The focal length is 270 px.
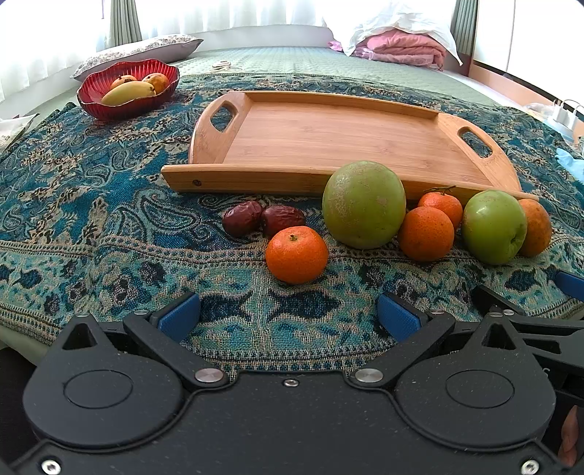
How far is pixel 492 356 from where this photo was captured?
0.06 m

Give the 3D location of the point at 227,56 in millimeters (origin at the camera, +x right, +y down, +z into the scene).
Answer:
(-287, -780, 1024)

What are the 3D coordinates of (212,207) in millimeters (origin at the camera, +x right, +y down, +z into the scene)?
(-61, -18, 207)

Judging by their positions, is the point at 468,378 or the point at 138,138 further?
the point at 138,138

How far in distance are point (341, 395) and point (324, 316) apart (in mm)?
89

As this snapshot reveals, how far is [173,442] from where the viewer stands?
0.04m

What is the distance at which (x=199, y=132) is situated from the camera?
23.9 centimetres

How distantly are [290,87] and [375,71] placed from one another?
529mm

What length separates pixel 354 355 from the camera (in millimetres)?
124

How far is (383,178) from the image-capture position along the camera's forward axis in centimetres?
16.2

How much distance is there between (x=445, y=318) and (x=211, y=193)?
0.637 feet

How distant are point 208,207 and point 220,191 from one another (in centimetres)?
1.9

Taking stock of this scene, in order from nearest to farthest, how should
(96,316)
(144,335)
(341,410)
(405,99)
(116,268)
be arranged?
(341,410) → (144,335) → (96,316) → (116,268) → (405,99)

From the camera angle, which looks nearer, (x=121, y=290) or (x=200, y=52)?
(x=121, y=290)

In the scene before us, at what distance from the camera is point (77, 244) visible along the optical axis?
0.17 metres

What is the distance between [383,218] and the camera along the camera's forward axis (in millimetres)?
160

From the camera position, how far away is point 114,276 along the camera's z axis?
0.15 m

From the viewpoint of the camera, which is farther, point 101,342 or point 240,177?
point 240,177

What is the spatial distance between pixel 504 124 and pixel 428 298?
0.66 metres

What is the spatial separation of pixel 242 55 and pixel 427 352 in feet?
4.27

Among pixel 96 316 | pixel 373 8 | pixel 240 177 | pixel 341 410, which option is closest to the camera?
pixel 341 410

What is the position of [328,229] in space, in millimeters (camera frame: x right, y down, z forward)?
(25, -1, 178)

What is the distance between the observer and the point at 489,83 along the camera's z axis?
1.11 metres
